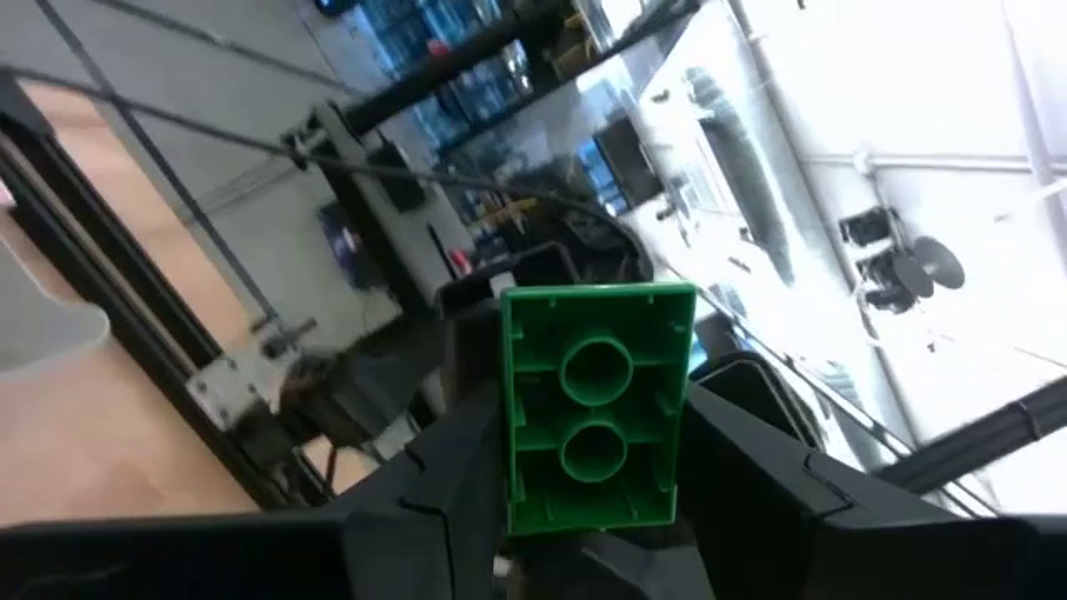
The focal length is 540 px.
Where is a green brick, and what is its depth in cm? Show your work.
Location: (594, 409)
Edges: (506, 412), (682, 406)
Apparent size = sqrt((682 - 506)^2 + (412 - 406)^2) = 176 px
Physical size: about 3.1 cm
Distance from the camera = focal length * physical size / apparent size = 540 * 3.1 / 176 = 9.5 cm
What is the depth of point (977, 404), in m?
3.49
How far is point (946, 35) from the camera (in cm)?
262.9
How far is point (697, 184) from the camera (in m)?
4.52
